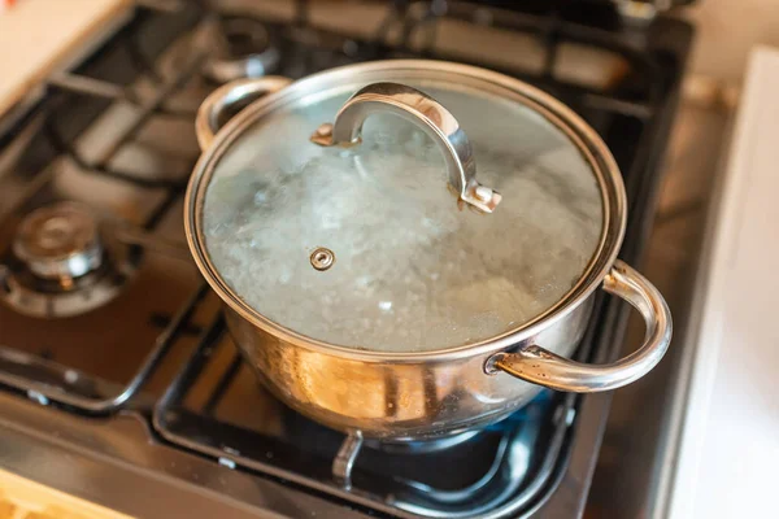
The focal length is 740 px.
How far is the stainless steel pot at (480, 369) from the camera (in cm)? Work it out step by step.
Edge pixels: (183, 232), (625, 232)
Actual size ~ 27.9 cm
Apparent size = 625 - 183 = 442 px
Distance = focal length * actual size / apparent size = 740 * 27.9 / 442 = 46.7 cm
